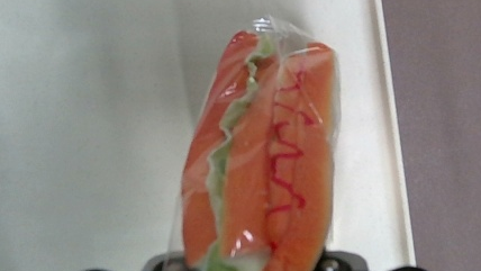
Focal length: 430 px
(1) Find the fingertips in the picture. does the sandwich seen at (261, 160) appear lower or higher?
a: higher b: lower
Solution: a
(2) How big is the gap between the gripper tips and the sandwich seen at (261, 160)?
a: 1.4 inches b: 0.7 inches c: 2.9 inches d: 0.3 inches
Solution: a
